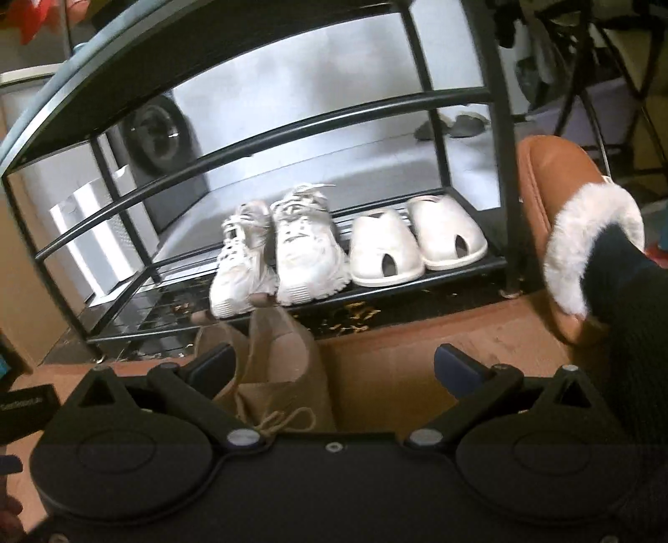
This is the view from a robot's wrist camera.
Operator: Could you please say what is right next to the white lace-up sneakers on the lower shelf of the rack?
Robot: A pair of cream slippers
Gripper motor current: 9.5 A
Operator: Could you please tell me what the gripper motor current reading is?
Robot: The gripper motor current reading is 9.5 A.
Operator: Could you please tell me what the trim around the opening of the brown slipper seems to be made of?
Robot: It seems to be made of fluffy white fleece or faux fur.
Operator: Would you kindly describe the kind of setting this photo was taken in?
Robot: It looks like a cluttered indoor area of a home where footwear is kept.
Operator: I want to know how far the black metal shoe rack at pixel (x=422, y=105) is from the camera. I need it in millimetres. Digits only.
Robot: 267
